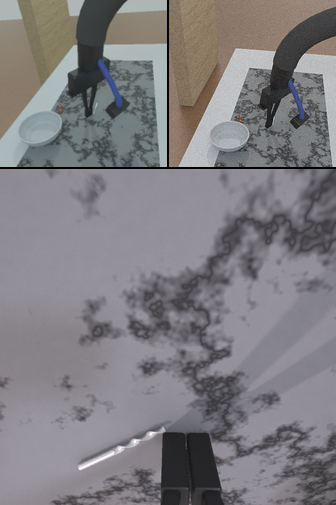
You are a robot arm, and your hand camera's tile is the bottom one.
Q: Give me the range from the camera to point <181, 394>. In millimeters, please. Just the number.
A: 94
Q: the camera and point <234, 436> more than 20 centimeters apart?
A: no
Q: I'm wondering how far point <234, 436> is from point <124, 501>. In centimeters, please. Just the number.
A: 8.6
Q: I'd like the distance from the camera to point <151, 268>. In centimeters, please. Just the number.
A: 6.8
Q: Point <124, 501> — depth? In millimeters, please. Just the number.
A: 137
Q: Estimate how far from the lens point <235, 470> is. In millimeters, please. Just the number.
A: 122
